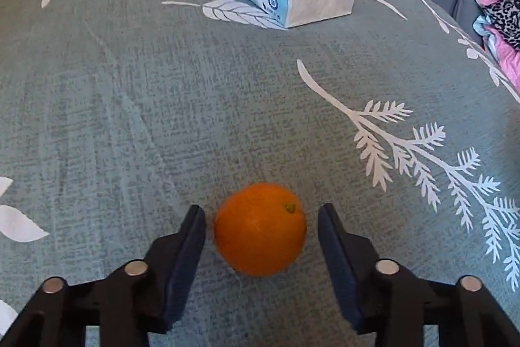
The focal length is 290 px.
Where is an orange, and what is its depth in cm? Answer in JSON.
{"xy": [260, 225], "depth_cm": 10.2}
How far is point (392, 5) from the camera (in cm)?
31.5
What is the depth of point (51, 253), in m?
0.105
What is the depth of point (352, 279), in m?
0.073
